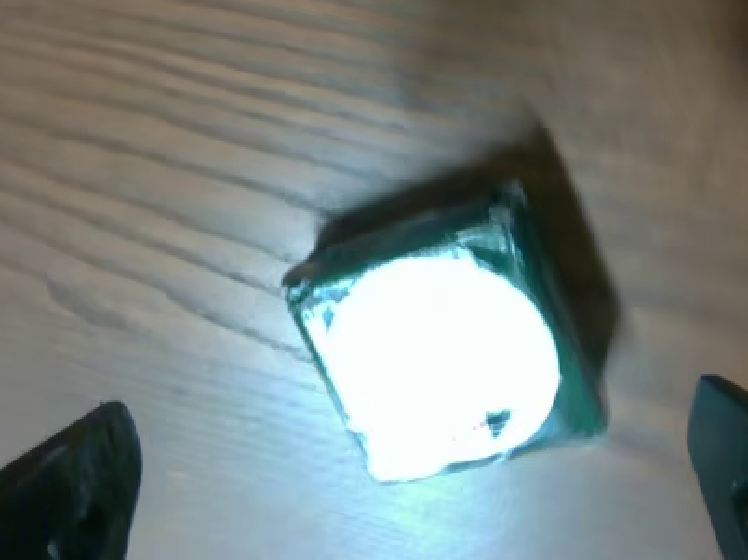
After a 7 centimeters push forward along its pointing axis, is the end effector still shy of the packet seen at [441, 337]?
no
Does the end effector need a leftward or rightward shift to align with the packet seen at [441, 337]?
right
